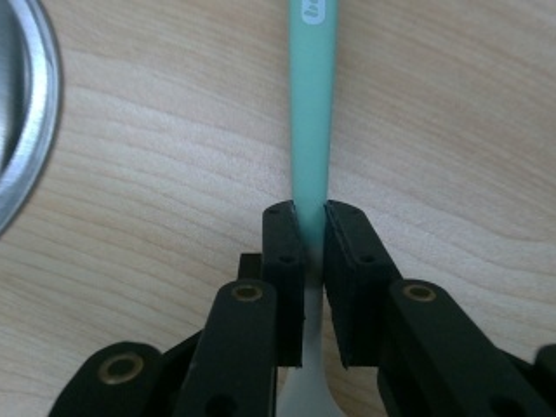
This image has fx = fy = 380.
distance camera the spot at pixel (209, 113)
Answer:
13.4 cm.
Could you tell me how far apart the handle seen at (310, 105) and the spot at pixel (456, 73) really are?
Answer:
7.4 cm.
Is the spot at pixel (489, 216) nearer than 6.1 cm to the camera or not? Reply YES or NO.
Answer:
NO.
